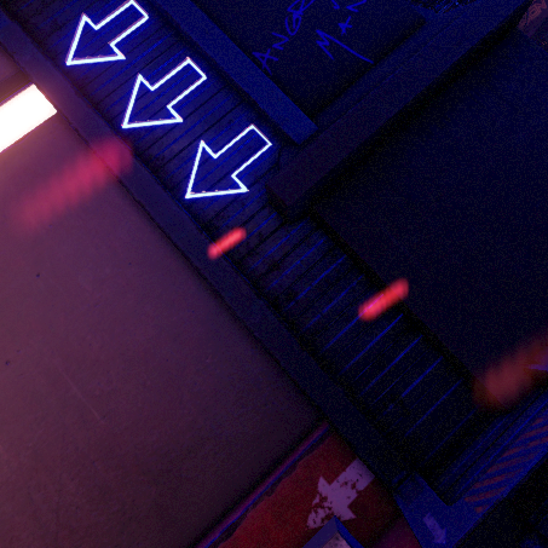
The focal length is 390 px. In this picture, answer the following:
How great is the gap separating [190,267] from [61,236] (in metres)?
2.03

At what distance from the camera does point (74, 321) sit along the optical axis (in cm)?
576

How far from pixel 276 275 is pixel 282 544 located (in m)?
3.20

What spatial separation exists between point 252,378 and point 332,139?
3387 mm

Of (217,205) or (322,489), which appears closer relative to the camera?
(322,489)

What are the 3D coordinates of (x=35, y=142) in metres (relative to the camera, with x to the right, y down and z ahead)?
(-3.74, -2.09, 6.28)

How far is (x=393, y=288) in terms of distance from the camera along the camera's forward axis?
4.67m

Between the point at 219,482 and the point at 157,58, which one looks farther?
the point at 157,58

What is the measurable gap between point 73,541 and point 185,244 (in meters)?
4.05

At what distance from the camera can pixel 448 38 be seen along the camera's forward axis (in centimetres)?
486

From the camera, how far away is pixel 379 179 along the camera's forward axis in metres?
4.91

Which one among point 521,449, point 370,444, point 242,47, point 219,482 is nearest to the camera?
point 521,449

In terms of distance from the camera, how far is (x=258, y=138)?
5.52m

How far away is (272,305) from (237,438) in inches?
75.4

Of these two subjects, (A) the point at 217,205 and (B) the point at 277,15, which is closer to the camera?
(A) the point at 217,205

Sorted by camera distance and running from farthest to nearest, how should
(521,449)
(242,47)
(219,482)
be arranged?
(242,47) → (219,482) → (521,449)

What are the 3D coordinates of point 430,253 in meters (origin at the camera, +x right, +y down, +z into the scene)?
(1.95, -0.26, 4.71)

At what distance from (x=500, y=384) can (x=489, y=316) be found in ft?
2.58

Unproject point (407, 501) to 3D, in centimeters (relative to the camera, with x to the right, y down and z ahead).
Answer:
(141, 239, 405)

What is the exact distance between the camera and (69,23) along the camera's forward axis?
607 cm

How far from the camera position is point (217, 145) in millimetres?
5546

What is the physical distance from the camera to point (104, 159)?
5385 mm

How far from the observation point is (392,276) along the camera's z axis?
4698 millimetres
